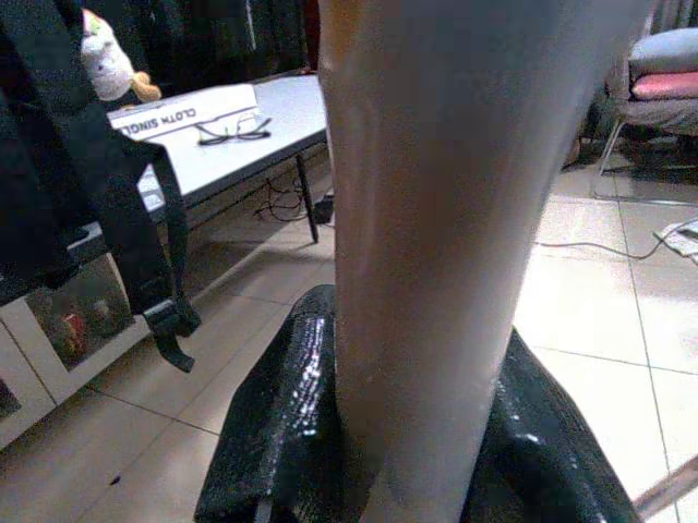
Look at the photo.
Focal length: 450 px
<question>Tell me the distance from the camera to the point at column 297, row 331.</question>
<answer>Close to 0.067 meters.</answer>
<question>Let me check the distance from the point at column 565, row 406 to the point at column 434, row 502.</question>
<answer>Approximately 0.022 meters.</answer>
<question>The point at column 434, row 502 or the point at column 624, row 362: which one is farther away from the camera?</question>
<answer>Looks like the point at column 624, row 362.</answer>
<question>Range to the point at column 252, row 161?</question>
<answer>Estimated at 0.627 meters.</answer>
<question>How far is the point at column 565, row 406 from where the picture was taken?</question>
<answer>Around 0.061 meters.</answer>
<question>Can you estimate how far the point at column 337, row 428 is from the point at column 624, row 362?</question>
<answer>Just about 1.194 meters.</answer>
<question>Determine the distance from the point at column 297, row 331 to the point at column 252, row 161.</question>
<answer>Close to 0.594 meters.</answer>
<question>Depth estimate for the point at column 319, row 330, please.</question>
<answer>The camera is 0.067 meters from the point at column 319, row 330.</answer>
